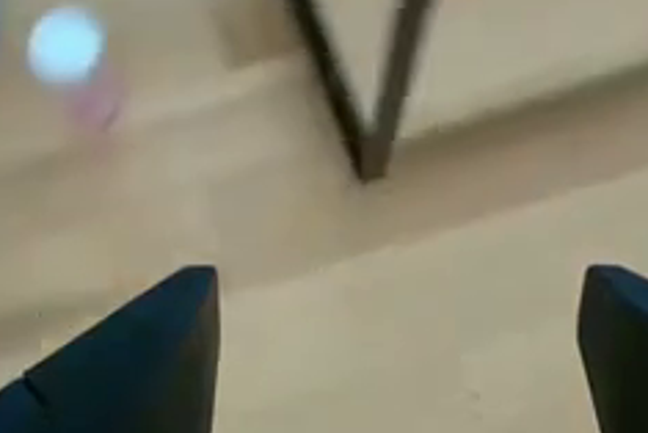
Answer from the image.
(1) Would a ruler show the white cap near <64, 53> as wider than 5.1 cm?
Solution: no
